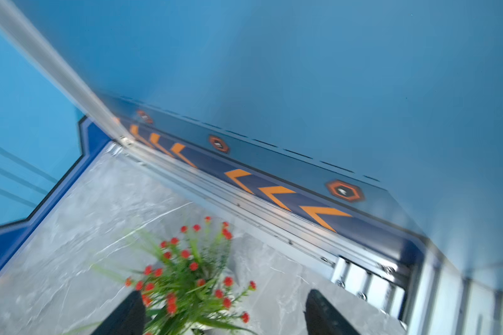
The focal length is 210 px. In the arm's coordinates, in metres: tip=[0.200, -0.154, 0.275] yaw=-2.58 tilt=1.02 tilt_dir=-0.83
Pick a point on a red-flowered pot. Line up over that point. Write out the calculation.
Red-flowered pot: pixel (187, 284)
Going straight down, the gripper lands at: (273, 312)
Offset right in the image ≈ -0.077 m
Offset up in the image ≈ 0.022 m
Image right, in the arm's axes = (cos(yaw), sin(yaw)) = (cos(-2.58), sin(-2.58)) = (-0.846, -0.533)
Image up, in the arm's axes = (-sin(yaw), cos(yaw)) = (0.533, -0.846)
Move = offset right * image right + offset up * image up = -0.077 * (-0.846, -0.533) + 0.022 * (0.533, -0.846) = (0.077, 0.022) m
Target = tip + move = (0.200, -0.154) + (0.077, 0.022) = (0.277, -0.132) m
Length of the move = sqrt(0.077^2 + 0.022^2) = 0.080 m
Lined up already (within 0.02 m)? 0.080 >= 0.02, so no
